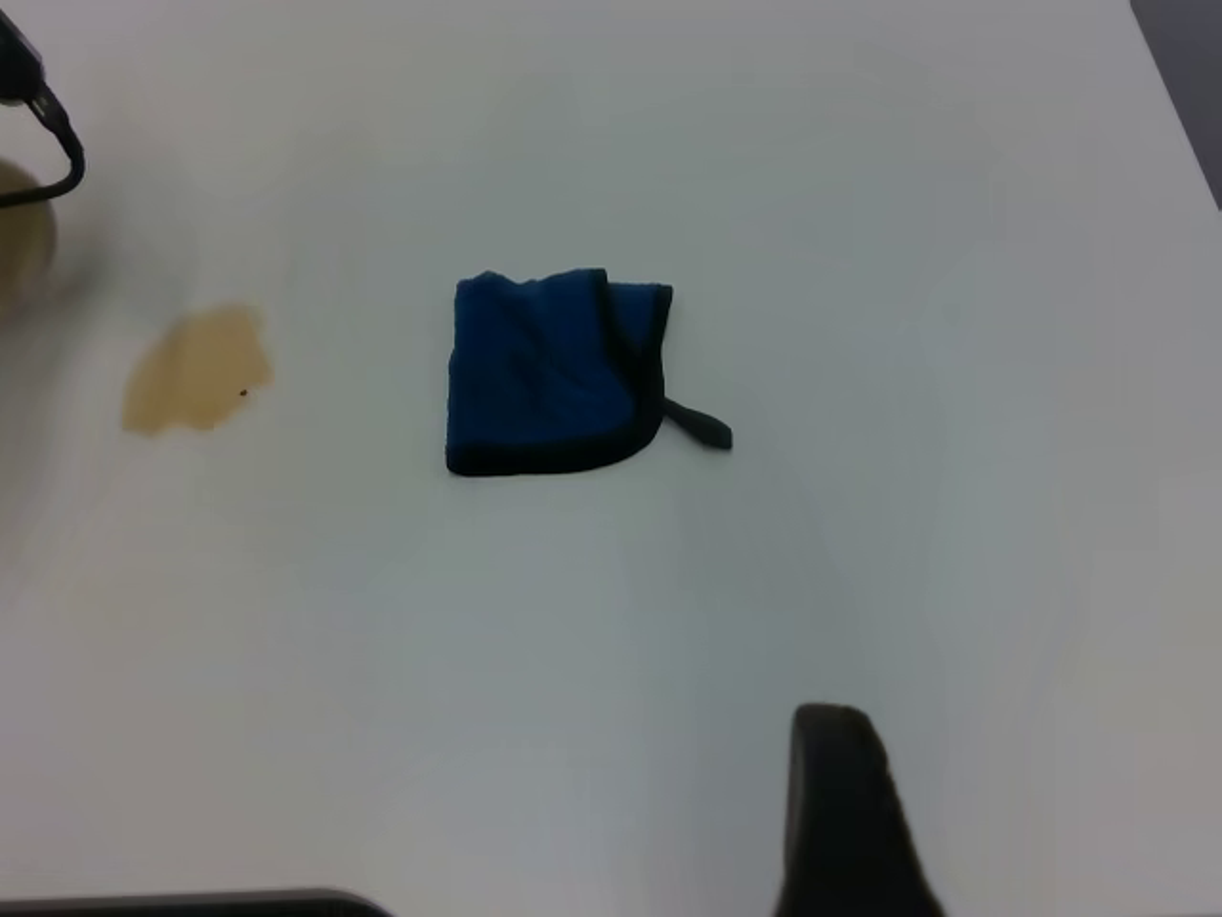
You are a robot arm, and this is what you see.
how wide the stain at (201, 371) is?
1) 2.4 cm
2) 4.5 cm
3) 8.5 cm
3
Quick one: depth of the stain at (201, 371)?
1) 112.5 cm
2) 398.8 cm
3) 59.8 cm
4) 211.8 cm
3
